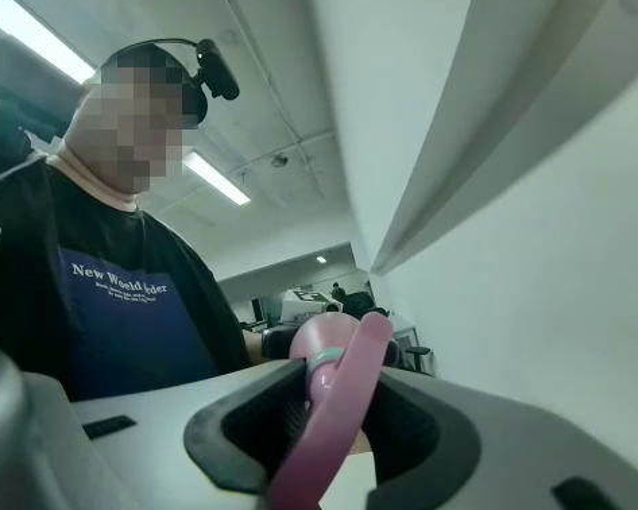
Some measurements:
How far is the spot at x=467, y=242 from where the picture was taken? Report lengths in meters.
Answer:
0.6 m
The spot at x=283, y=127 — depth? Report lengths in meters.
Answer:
2.4 m
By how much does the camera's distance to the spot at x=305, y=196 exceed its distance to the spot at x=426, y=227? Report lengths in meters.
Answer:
2.9 m
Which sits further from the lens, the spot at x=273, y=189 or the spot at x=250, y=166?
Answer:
the spot at x=273, y=189
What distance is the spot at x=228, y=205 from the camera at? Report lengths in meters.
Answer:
3.8 m
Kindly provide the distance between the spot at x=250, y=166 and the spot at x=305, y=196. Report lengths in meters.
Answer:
1.3 m
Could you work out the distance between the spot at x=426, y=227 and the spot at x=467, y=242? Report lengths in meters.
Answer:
0.3 m
